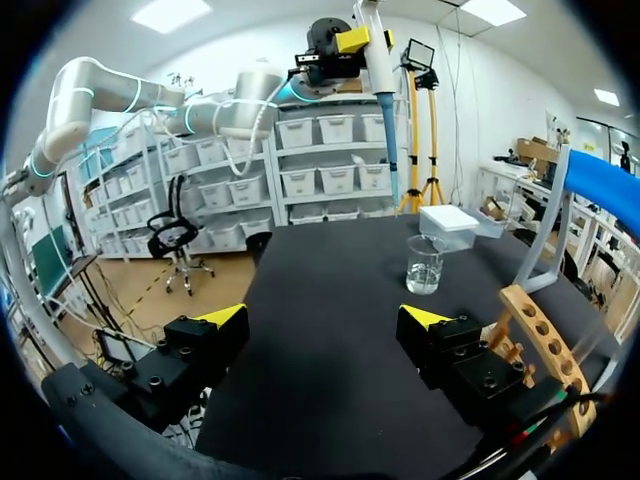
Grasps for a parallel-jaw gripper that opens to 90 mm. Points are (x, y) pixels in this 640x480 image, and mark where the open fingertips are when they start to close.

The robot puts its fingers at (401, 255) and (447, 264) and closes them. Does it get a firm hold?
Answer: Yes

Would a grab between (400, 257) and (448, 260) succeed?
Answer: Yes

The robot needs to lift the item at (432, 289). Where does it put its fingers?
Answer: [[399, 257], [449, 265]]

